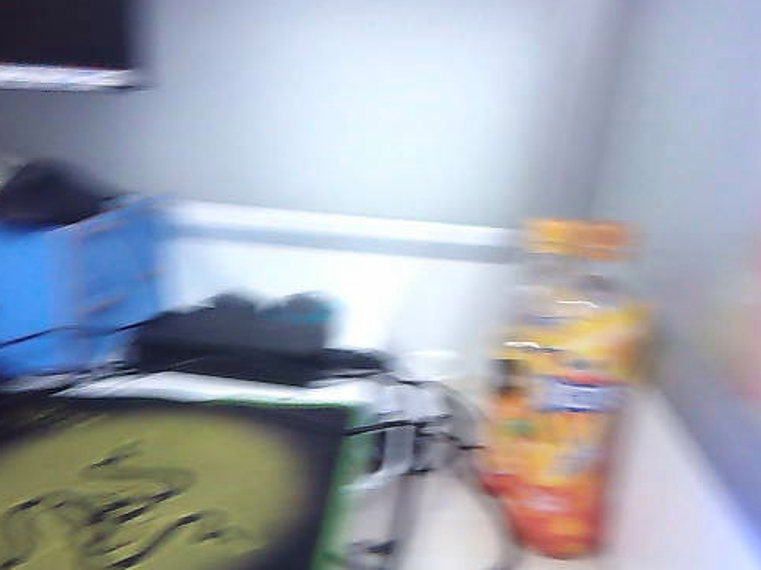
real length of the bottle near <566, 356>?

roughly 22.8 cm

